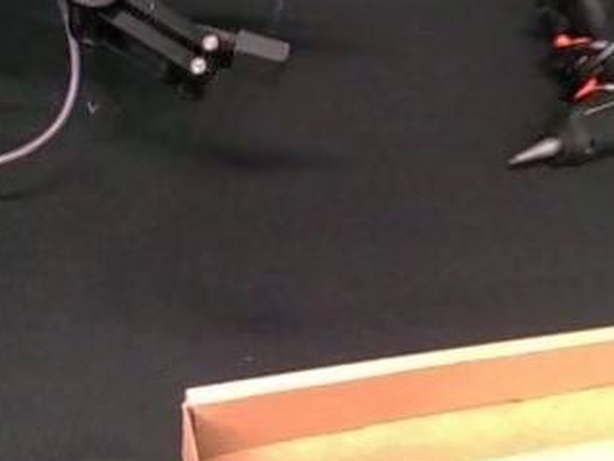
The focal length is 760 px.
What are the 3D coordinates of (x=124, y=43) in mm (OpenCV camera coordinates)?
(-62, -63, 261)

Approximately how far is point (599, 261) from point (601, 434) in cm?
9.3

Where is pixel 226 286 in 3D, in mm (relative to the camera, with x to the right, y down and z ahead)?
(-33, 23, 311)

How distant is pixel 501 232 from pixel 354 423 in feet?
0.430

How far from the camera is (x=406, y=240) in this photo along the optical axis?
1.130 ft

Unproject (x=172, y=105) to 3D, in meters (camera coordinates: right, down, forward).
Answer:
(-0.065, -0.060, 0.372)

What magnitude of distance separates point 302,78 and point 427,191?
93mm

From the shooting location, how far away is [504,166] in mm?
387

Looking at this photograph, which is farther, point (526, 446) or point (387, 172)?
point (387, 172)

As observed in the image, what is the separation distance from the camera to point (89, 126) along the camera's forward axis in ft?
1.158

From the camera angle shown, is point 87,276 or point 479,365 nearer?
point 479,365

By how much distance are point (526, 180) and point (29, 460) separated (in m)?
0.263

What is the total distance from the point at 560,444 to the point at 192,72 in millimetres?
196

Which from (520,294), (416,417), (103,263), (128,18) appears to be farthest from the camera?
(520,294)

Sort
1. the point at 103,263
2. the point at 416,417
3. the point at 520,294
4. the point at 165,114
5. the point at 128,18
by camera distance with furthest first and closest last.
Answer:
the point at 165,114 > the point at 520,294 > the point at 103,263 > the point at 416,417 > the point at 128,18

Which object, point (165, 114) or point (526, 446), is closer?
point (526, 446)

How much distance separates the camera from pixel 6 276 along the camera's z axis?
29.5 centimetres

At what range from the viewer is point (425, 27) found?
1.480 feet

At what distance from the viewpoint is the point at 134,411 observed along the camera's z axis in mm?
268

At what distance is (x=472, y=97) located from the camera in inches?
16.42

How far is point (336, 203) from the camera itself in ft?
1.152

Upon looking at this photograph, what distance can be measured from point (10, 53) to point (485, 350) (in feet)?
0.877

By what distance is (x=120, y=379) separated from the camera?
10.84 inches
